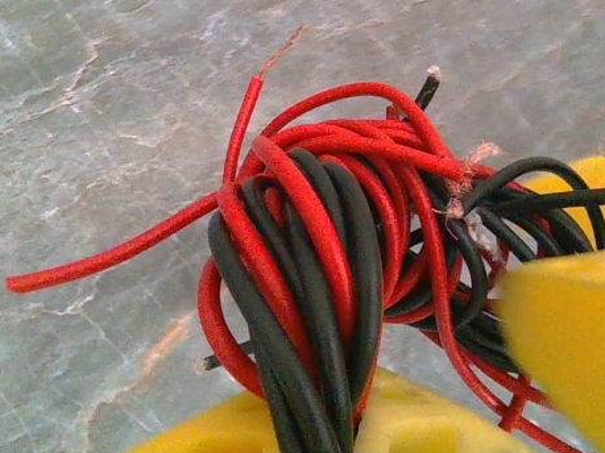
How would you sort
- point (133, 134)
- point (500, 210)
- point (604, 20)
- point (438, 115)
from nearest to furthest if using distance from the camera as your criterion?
point (500, 210), point (133, 134), point (438, 115), point (604, 20)

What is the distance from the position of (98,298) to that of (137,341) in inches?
0.77

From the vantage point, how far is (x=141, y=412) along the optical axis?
176mm

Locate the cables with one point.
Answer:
(335, 221)

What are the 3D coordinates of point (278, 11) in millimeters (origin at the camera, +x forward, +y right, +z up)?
(214, -10, 90)

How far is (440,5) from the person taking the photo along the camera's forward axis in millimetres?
248

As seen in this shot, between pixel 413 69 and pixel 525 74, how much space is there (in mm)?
72

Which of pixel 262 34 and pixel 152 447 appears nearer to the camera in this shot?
pixel 152 447

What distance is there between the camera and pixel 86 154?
0.587 feet

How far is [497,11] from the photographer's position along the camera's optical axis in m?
0.262

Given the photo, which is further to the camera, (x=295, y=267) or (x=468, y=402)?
(x=468, y=402)

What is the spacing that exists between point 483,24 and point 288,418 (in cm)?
25.1

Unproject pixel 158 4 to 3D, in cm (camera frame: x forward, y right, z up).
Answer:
(19.5, -5.4, 8.4)

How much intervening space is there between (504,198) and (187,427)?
7.4 centimetres

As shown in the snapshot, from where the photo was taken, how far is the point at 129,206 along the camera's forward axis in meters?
0.182

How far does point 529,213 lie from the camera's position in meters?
0.107

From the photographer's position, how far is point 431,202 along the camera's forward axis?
98 millimetres

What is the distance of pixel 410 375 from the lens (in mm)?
215
